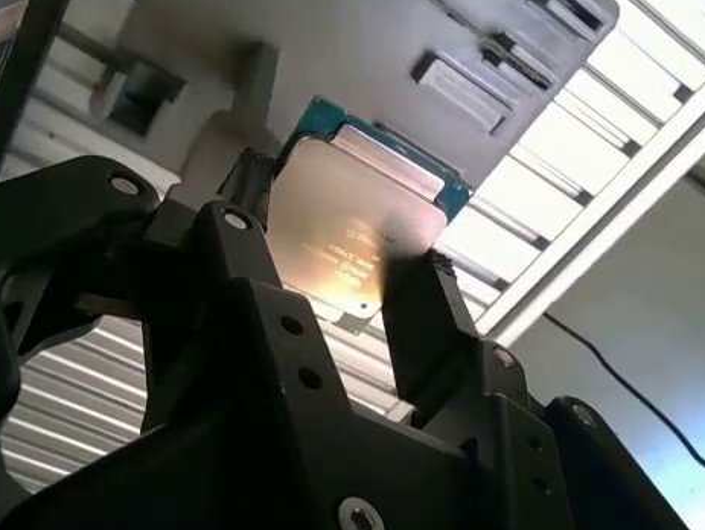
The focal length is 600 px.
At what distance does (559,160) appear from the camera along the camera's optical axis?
1.228 ft

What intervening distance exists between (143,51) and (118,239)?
251 millimetres

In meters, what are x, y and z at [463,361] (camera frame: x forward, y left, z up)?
(0.124, -0.022, -0.020)

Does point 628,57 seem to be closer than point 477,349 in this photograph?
No

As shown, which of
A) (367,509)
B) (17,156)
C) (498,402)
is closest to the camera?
(367,509)

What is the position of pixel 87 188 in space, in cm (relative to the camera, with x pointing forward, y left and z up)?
(9.8, 4.4, 1.3)

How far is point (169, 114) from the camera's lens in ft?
1.085

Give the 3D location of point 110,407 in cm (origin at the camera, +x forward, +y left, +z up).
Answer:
(45.8, 18.7, -11.0)

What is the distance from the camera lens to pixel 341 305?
0.510 ft

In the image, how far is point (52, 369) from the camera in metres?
0.432

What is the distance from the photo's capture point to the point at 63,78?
1.052 ft

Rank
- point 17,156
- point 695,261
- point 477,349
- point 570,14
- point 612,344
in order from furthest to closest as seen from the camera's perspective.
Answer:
point 612,344 → point 695,261 → point 17,156 → point 570,14 → point 477,349

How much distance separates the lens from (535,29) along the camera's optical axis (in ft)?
1.053

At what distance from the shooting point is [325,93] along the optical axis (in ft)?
1.087

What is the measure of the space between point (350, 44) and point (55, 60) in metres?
0.160

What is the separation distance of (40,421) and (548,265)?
399 millimetres

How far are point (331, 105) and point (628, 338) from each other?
63.99 inches

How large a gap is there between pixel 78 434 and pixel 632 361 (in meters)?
1.500

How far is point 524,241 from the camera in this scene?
1.330 feet

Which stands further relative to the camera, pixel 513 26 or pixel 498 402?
pixel 513 26

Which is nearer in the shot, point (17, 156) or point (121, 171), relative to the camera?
point (121, 171)

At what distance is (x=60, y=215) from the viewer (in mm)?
88

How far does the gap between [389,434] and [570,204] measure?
0.339 metres
